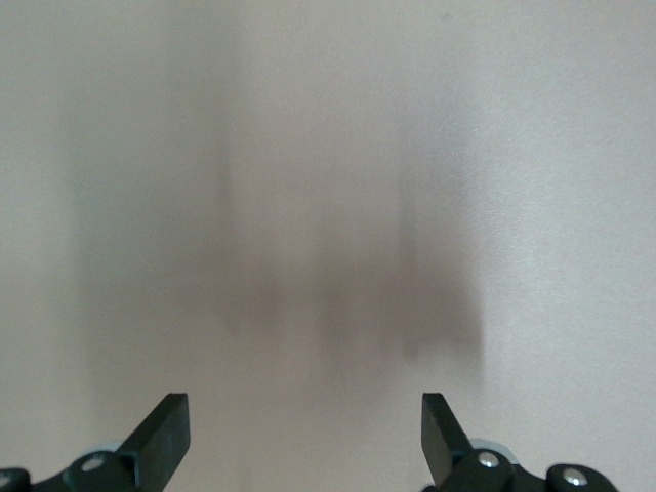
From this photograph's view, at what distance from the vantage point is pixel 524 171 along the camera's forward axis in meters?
0.168

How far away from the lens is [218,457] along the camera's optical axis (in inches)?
8.77

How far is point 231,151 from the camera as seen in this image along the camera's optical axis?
0.652 ft

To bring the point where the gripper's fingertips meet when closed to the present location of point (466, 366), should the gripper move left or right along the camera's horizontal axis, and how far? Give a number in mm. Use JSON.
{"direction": "right", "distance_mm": 73}

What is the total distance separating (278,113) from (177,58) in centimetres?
6.2

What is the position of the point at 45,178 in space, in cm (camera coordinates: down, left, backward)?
(-4.2, 16.6, -22.8)

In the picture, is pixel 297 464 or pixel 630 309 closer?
pixel 630 309

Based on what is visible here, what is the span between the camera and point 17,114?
0.227m

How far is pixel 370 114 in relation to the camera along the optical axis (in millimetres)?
180

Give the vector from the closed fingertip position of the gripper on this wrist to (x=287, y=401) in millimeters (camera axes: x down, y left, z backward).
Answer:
(17, 13, -44)

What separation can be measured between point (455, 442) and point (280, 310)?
0.111m

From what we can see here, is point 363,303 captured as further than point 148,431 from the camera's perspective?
Yes

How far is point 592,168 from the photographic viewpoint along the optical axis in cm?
16.2

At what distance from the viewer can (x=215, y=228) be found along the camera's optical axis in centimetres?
20.6

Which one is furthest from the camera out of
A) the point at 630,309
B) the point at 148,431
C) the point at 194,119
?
the point at 194,119

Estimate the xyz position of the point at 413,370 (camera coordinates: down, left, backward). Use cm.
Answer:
(5.7, -3.9, -19.0)

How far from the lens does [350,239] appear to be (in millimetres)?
190

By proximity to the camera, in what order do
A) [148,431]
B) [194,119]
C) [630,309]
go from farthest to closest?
[194,119] → [630,309] → [148,431]

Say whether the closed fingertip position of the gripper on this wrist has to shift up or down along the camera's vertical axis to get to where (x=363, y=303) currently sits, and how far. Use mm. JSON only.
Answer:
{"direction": "up", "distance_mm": 36}

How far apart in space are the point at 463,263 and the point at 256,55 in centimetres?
13.8

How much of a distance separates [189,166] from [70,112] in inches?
3.16

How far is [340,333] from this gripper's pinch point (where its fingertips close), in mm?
41

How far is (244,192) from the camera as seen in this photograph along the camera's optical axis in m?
0.200

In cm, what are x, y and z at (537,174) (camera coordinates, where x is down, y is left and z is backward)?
(-3.2, -8.7, -16.7)

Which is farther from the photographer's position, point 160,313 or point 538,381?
point 160,313

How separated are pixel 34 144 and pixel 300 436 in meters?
0.223

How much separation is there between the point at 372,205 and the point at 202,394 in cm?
14.0
